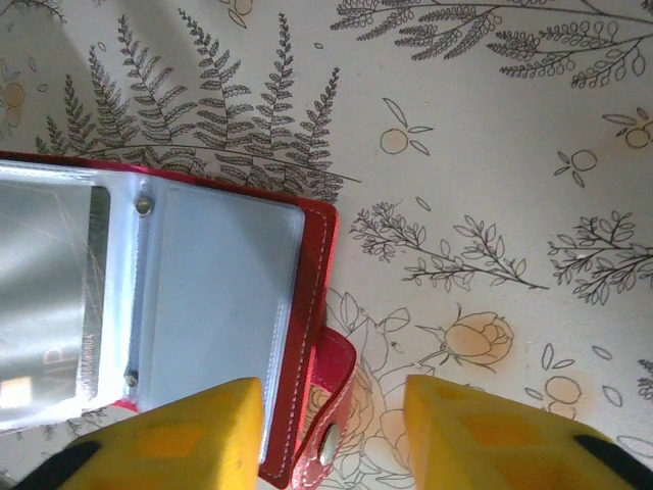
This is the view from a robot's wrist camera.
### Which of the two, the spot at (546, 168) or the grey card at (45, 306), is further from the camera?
The grey card at (45, 306).

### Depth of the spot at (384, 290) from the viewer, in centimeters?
13 cm.

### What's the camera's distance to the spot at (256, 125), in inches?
6 in.

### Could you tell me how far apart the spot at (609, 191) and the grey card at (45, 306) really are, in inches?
7 in.

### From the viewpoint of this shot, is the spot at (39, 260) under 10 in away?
Yes.

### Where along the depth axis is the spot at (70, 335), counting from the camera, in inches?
6 in.

